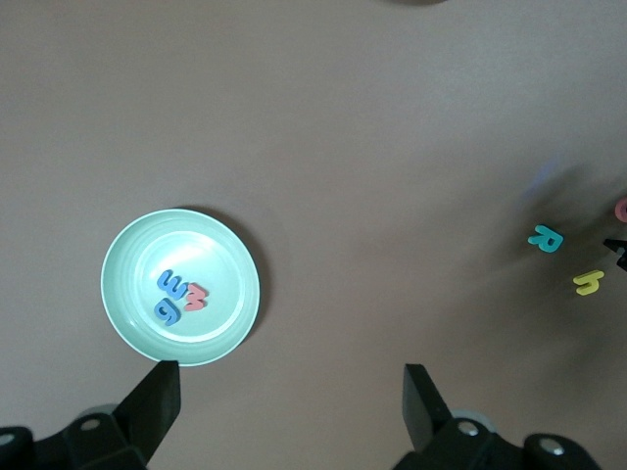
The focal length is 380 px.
(1) Estimate the distance from the fingertips to the round pale mint-green shallow plate located at (186,242). I need it in cm. Round it. Just the number.
Solution: 35
